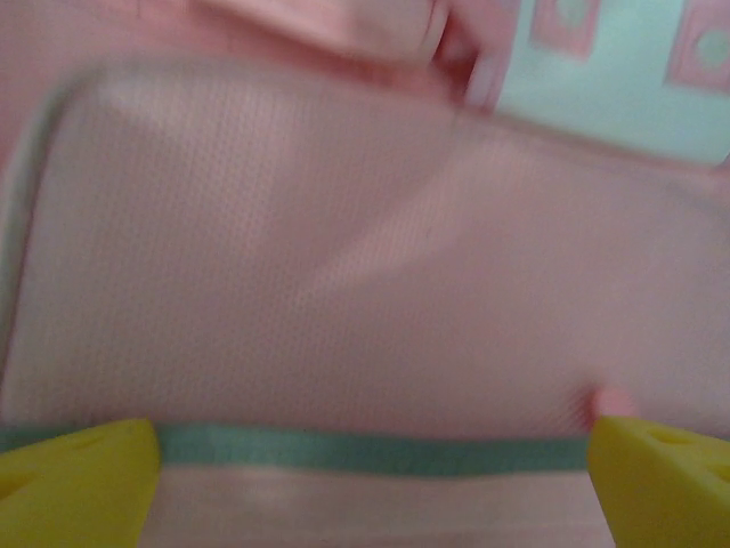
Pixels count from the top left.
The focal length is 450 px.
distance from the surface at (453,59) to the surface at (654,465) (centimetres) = 12.3
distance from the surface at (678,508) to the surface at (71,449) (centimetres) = 10.0
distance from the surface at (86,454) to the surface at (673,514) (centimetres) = 9.6
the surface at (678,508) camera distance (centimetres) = 6.9
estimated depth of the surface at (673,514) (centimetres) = 7.0
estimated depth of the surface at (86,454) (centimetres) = 7.5
